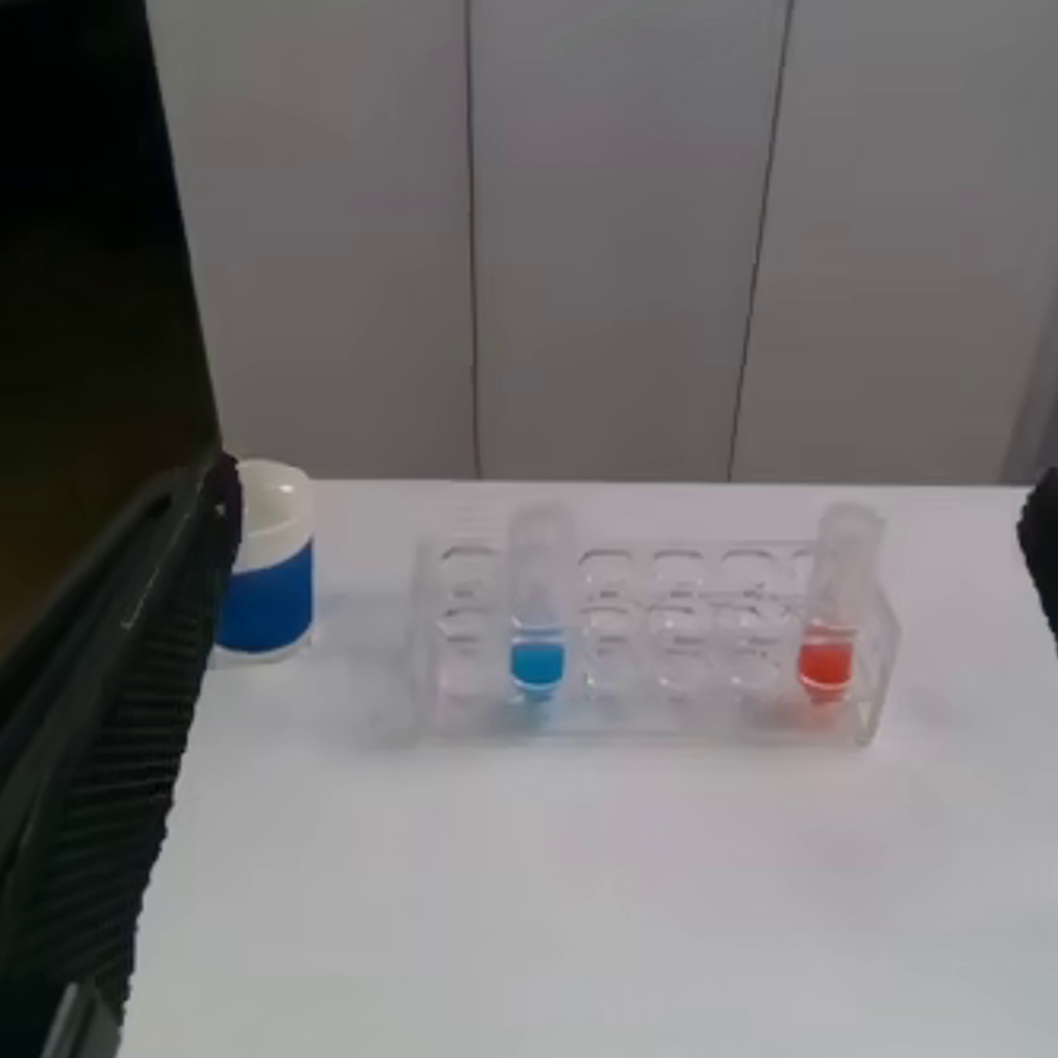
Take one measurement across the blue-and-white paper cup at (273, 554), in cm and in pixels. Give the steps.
Physical size ≈ 10.8 cm
Endpoints: (260, 660), (286, 464)
Size in pixels = √((286 − 260)² + (660 − 464)²) = 198 px
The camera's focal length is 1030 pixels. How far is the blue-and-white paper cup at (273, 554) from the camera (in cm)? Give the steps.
Depth = focal length × physical size / size in pixels = 1030 × 10.8 / 198 = 56.2 cm
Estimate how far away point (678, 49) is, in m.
1.281
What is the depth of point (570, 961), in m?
0.424
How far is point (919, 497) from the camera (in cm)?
71.1
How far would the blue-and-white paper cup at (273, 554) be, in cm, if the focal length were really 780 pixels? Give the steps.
Depth = focal length × physical size / size in pixels = 780 × 10.8 / 198 = 42.5 cm
